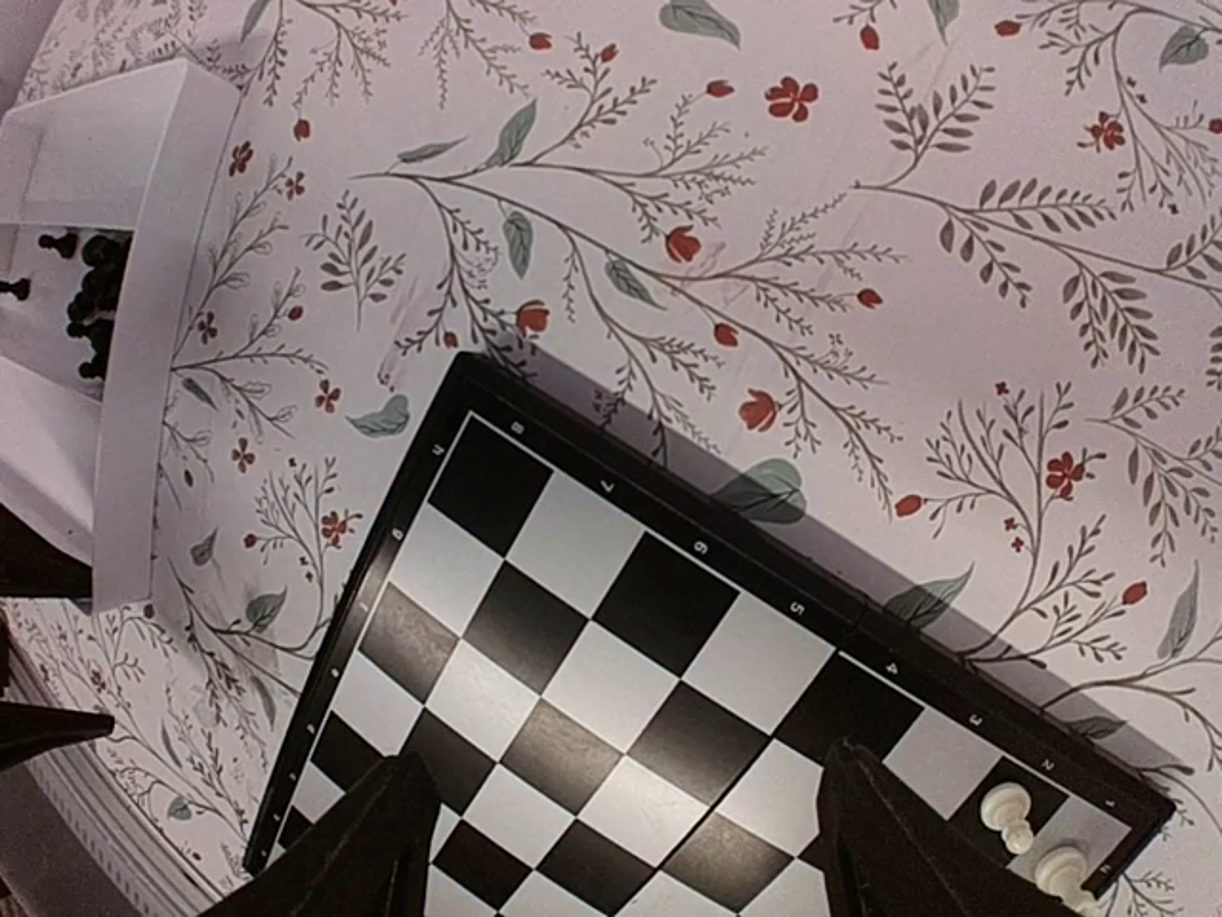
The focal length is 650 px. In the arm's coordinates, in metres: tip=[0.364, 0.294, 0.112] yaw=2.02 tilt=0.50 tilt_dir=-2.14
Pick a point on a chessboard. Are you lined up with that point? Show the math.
Chessboard: pixel (621, 679)
Going straight down, the gripper lands at: (705, 634)
Gap right in the picture ≈ -0.025 m
Gap up in the picture ≈ -0.015 m
Picture right, in the arm's axes = (cos(yaw), sin(yaw)) = (cos(2.02), sin(2.02)) = (-0.434, 0.901)
Picture up, in the arm's axes = (-sin(yaw), cos(yaw)) = (-0.901, -0.434)
Move = gap right * picture right + gap up * picture up = -0.025 * (-0.434, 0.901) + (-0.015) * (-0.901, -0.434) = (0.024, -0.016) m
New position = tip + move = (0.364, 0.294) + (0.024, -0.016) = (0.388, 0.278) m
Length of the move = sqrt(0.024^2 + (-0.016)^2) = 0.029 m
Lined up (within 0.02 m)? 0.029 >= 0.02, so no
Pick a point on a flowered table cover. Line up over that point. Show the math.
Flowered table cover: pixel (881, 249)
Going straight down, the gripper lands at: (705, 634)
Gap right in the picture ≈ 0.053 m
Gap up in the picture ≈ 0.110 m
Picture right, in the arm's axes = (cos(yaw), sin(yaw)) = (cos(2.02), sin(2.02)) = (-0.434, 0.901)
Picture up, in the arm's axes = (-sin(yaw), cos(yaw)) = (-0.901, -0.434)
Move = gap right * picture right + gap up * picture up = 0.053 * (-0.434, 0.901) + 0.110 * (-0.901, -0.434) = (-0.122, 0.000) m
New position = tip + move = (0.364, 0.294) + (-0.122, 0.000) = (0.242, 0.294) m
Length of the move = sqrt((-0.122)^2 + 0.000^2) = 0.122 m
Lined up to begin with (within 0.02 m)? 0.122 >= 0.02, so no
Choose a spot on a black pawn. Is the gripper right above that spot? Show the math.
Black pawn: pixel (65, 243)
Going straight down, the gripper lands at: (705, 634)
Gap right in the picture ≈ -0.369 m
Gap up in the picture ≈ 0.183 m
Picture right, in the arm's axes = (cos(yaw), sin(yaw)) = (cos(2.02), sin(2.02)) = (-0.434, 0.901)
Picture up, in the arm's axes = (-sin(yaw), cos(yaw)) = (-0.901, -0.434)
Move = gap right * picture right + gap up * picture up = -0.369 * (-0.434, 0.901) + 0.183 * (-0.901, -0.434) = (-0.005, -0.412) m
New position = tip + move = (0.364, 0.294) + (-0.005, -0.412) = (0.359, -0.118) m
Length of the move = sqrt((-0.005)^2 + (-0.412)^2) = 0.412 m
Lined up (within 0.02 m)? 0.412 >= 0.02, so no
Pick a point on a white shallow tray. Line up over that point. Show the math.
White shallow tray: pixel (111, 153)
Going straight down, the gripper lands at: (705, 634)
Gap right in the picture ≈ -0.320 m
Gap up in the picture ≈ 0.227 m
Picture right, in the arm's axes = (cos(yaw), sin(yaw)) = (cos(2.02), sin(2.02)) = (-0.434, 0.901)
Picture up, in the arm's axes = (-sin(yaw), cos(yaw)) = (-0.901, -0.434)
Move = gap right * picture right + gap up * picture up = -0.320 * (-0.434, 0.901) + 0.227 * (-0.901, -0.434) = (-0.066, -0.387) m
New position = tip + move = (0.364, 0.294) + (-0.066, -0.387) = (0.298, -0.093) m
Length of the move = sqrt((-0.066)^2 + (-0.387)^2) = 0.393 m
Lined up to begin with (within 0.02 m)? 0.393 >= 0.02, so no
